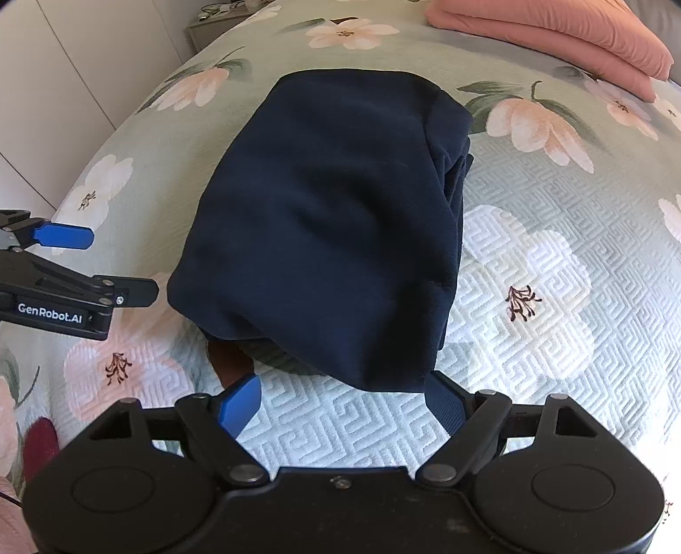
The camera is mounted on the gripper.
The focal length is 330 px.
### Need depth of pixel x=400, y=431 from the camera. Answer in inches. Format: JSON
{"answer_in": 10.0}

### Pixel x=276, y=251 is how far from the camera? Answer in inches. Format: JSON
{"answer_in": 9.2}

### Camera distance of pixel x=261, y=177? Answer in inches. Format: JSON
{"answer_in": 10.7}

